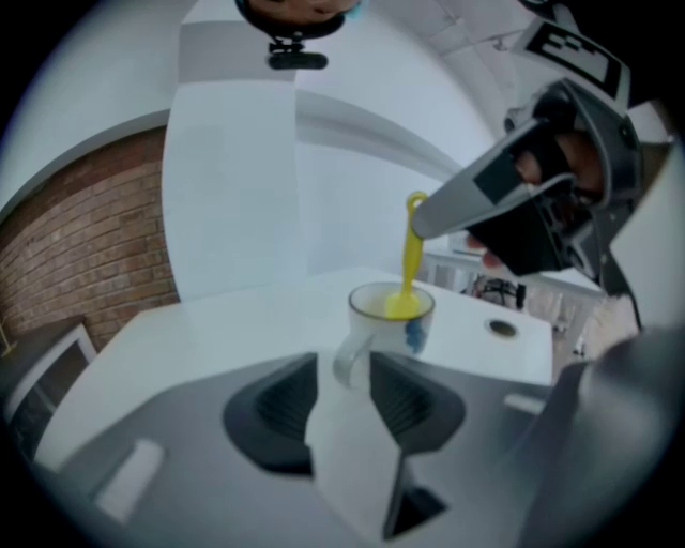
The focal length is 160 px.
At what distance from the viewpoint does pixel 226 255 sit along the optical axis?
0.392 m

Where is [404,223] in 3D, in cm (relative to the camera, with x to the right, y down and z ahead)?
(37.8, -32.4, 98.2)

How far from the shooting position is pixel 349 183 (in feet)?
2.370

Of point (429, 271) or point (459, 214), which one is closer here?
point (459, 214)

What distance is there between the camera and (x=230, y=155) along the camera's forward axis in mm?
334

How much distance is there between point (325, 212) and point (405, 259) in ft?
2.091

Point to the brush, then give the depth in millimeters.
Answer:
(409, 257), 125 millimeters

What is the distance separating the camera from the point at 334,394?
142 millimetres

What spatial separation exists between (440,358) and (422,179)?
1228 mm

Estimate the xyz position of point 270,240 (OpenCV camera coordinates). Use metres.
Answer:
(-0.223, -0.099, 0.450)

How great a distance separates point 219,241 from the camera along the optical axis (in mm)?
376

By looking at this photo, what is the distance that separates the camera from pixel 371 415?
11.7 cm

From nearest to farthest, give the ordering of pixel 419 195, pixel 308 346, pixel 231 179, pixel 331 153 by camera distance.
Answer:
pixel 419 195
pixel 308 346
pixel 231 179
pixel 331 153

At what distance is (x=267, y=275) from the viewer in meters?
0.465

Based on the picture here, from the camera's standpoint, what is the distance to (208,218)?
0.347 metres

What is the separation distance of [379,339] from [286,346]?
159 millimetres

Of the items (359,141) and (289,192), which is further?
(359,141)

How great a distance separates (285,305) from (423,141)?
3.802 feet
